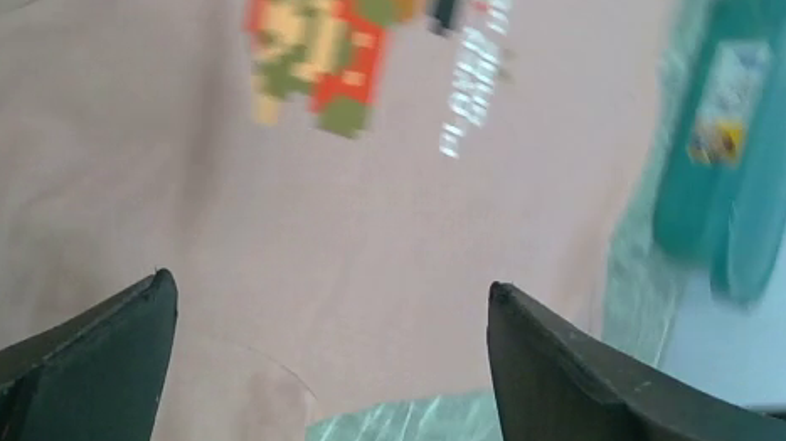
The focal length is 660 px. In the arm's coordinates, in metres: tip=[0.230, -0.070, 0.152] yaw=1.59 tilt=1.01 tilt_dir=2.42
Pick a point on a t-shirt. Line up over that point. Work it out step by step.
T-shirt: pixel (345, 91)
Going straight down, the gripper lands at: (67, 207)
Error right in the image ≈ 0.146 m
Error up in the image ≈ 0.040 m
Image right, in the arm's axes = (cos(yaw), sin(yaw)) = (cos(1.59), sin(1.59)) = (-0.019, 1.000)
Image up, in the arm's axes = (-sin(yaw), cos(yaw)) = (-1.000, -0.019)
Move = error right × image right + error up × image up = 0.146 × (-0.019, 1.000) + 0.040 × (-1.000, -0.019) = (-0.043, 0.145) m
Target = tip + move = (0.230, -0.070) + (-0.043, 0.145) = (0.187, 0.075) m
Distance to move = √((-0.043)² + 0.145²) = 0.151 m
Lined up to begin with (within 0.02 m)? 0.151 ≥ 0.02, so no
